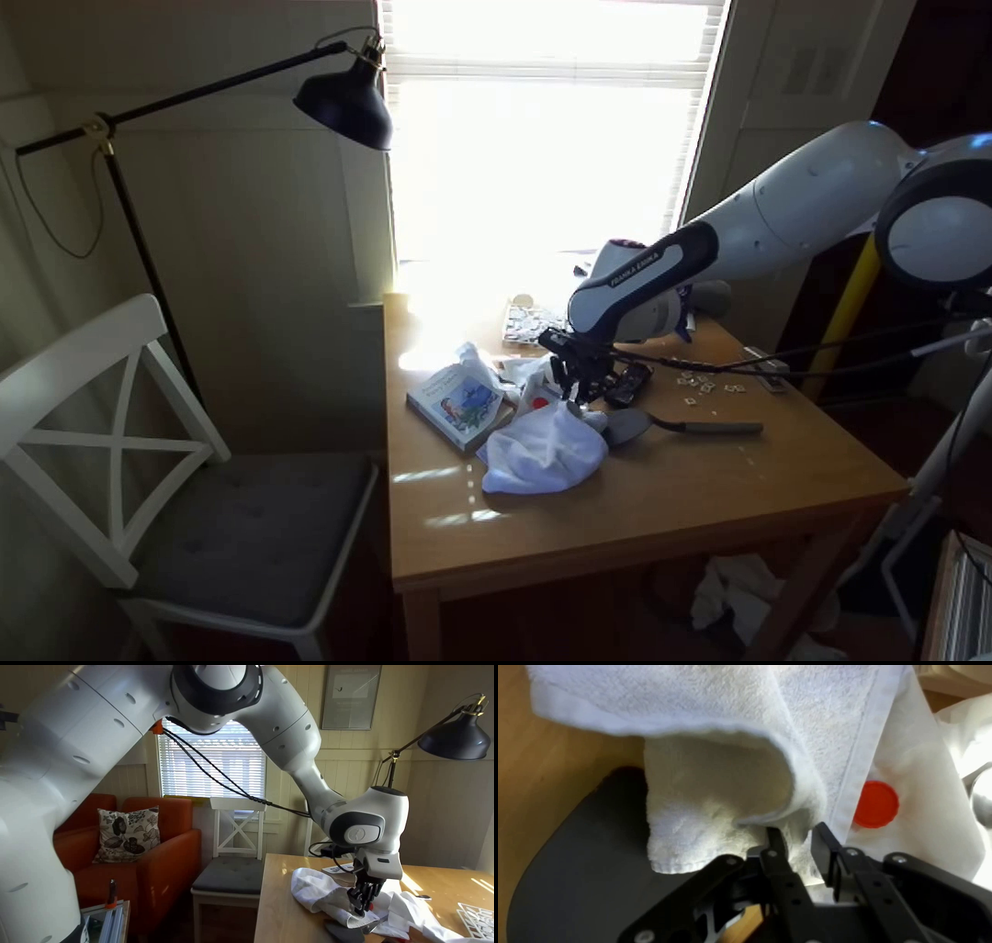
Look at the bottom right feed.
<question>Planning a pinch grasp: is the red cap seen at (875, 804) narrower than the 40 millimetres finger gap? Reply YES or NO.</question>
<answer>YES</answer>
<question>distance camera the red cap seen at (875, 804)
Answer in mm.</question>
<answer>185</answer>
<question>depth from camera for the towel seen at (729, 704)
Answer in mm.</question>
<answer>135</answer>
